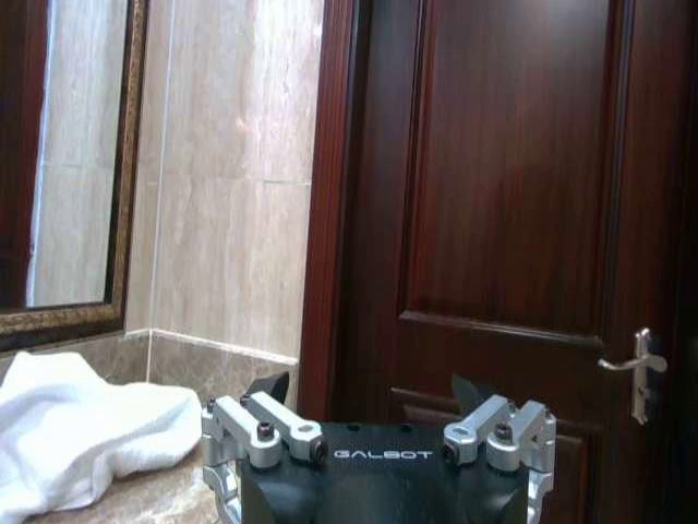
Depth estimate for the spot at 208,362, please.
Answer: That's 81.2 centimeters.
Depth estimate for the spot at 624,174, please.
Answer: That's 74.8 centimeters.
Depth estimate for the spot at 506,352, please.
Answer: That's 79.9 centimeters.
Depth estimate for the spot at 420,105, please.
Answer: That's 82.2 centimeters.
